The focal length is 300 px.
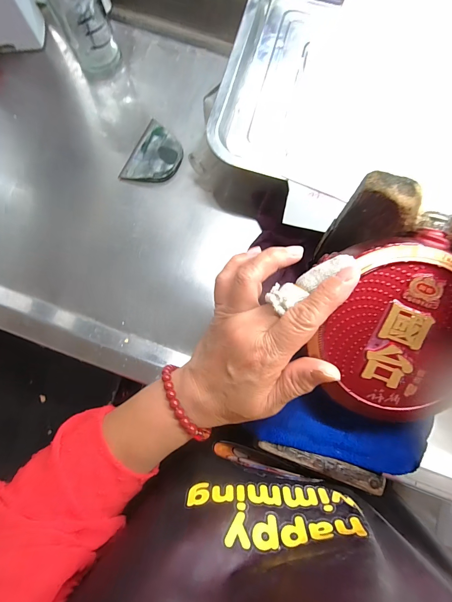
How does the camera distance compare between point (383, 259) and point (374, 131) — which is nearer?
point (383, 259)

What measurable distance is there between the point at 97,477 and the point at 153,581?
3.78 inches

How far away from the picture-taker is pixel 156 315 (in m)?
0.342

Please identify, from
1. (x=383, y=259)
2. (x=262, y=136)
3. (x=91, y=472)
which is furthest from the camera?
(x=262, y=136)

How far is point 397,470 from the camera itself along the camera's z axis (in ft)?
0.867

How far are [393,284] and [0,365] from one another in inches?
24.77

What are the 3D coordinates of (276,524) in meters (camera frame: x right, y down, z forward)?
(0.036, 0.157, 0.213)

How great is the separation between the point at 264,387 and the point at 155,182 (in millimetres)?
279

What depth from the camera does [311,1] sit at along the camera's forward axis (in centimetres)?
34.7

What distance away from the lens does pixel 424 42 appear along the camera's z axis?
35.0 centimetres

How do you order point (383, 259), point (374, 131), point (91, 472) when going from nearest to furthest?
point (383, 259) → point (91, 472) → point (374, 131)

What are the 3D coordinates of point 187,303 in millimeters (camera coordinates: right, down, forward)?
(-43, 3, 343)

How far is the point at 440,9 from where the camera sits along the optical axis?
1.101 ft

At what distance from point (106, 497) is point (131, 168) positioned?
34.2cm

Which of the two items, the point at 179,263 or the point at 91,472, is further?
the point at 179,263

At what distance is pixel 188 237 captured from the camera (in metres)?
0.358

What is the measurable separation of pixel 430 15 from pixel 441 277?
13.45 inches

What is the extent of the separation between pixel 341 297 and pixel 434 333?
8.6cm

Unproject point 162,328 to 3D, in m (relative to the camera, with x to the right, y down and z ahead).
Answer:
(-0.071, 0.031, 0.340)

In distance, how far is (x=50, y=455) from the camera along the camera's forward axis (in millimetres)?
257

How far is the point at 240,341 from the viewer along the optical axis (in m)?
0.202

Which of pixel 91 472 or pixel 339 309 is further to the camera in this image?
pixel 91 472

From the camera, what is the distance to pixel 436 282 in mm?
207
